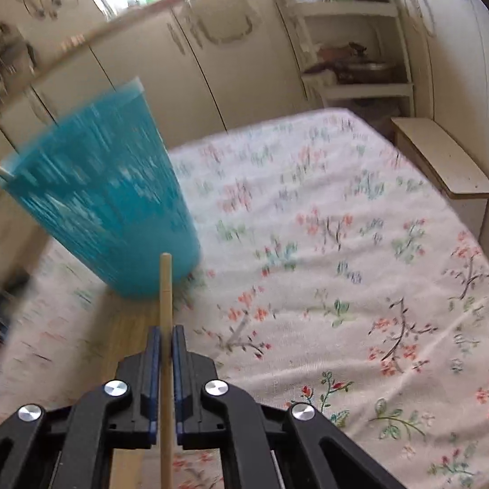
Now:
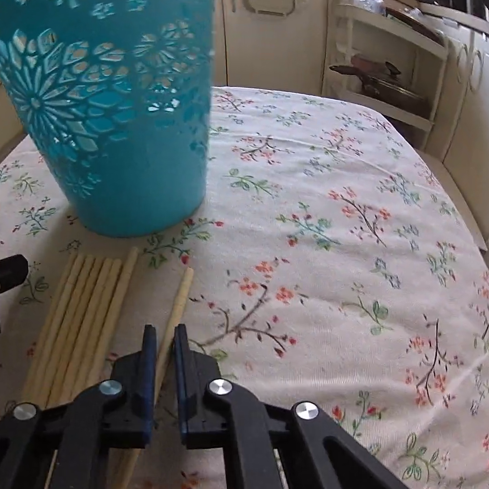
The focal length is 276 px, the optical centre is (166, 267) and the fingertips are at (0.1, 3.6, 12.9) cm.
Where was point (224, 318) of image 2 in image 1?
[219, 340]
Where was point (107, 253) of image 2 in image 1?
[137, 314]
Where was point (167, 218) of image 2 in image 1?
[172, 280]
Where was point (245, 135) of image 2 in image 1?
[226, 186]
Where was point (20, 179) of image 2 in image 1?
[63, 267]
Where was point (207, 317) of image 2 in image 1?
[207, 342]
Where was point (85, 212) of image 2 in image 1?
[118, 289]
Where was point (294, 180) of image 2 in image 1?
[266, 216]
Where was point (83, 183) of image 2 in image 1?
[110, 273]
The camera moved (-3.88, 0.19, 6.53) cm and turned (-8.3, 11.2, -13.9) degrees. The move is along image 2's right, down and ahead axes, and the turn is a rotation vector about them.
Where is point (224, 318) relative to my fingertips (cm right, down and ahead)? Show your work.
In image 1: (219, 340)
Lens distortion: small
Without the rotation = (219, 340) rotated by (8.3, -11.2, 13.9) degrees = (151, 302)
Parallax in x = 151 - 224 = -73 px
Pixels from centre = 151 - 166 = -15 px
Depth = (focal length * move right - pixels from centre * move ahead) / parallax = (276 * (-3.88) - (-15) * 6.53) / (-73) = (-1070.88 - (-97.95)) / (-73) = -972.93 / (-73) = 13.3 cm
Right of the camera = (x - centre x) * depth / focal length = (224 - 166) * 13.3 / 276 = 2.8 cm
Down from the camera = (y - centre y) * depth / focal length = (318 - 267) * 13.3 / 276 = 2.5 cm
Offset = (right, down, depth) - fingertips = (2.8, 2.5, 13.3) - (0.1, 3.6, 12.9) = (2.7, -1.1, 0.4) cm
Between the fingers? maybe
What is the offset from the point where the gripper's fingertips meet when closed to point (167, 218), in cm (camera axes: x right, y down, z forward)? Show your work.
In image 1: (172, 280)
Lens distortion: small
Without the rotation = (172, 280) rotated by (8.3, -11.2, 13.9) degrees = (119, 235)
Parallax in x = 119 - 167 = -48 px
Pixels from centre = 119 - 166 = -47 px
Depth = (focal length * move right - pixels from centre * move ahead) / parallax = (276 * (-3.88) - (-47) * 6.53) / (-48) = (-1070.88 - (-306.91)) / (-48) = -763.97 / (-48) = 15.9 cm
Right of the camera = (x - centre x) * depth / focal length = (167 - 166) * 15.9 / 276 = 0.1 cm
Down from the camera = (y - centre y) * depth / focal length = (218 - 267) * 15.9 / 276 = -2.8 cm
Offset = (right, down, depth) - fingertips = (0.1, -2.8, 15.9) - (0.1, 3.6, 12.9) = (0.0, -6.4, 3.0) cm
Between the fingers? no
